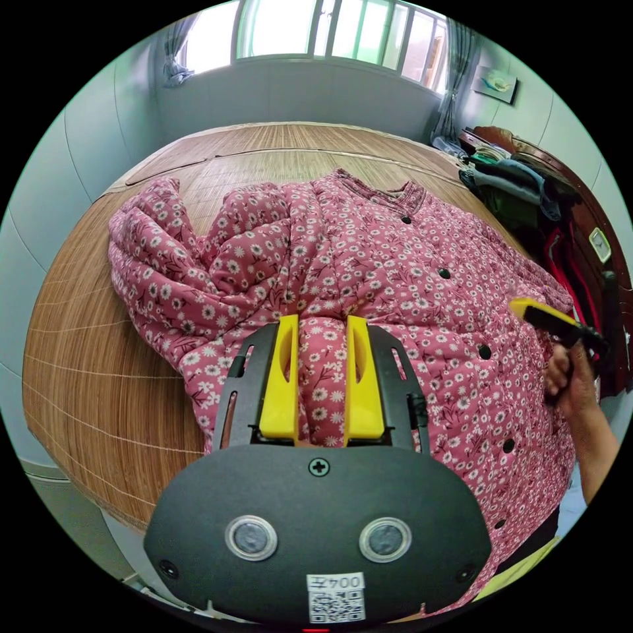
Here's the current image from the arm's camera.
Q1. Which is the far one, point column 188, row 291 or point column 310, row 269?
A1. point column 310, row 269

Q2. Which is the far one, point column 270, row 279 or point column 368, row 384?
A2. point column 270, row 279

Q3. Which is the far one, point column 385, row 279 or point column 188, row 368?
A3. point column 385, row 279

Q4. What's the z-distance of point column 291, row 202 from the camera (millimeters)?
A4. 219 millimeters

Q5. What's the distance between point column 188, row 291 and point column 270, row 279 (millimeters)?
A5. 71 millimeters

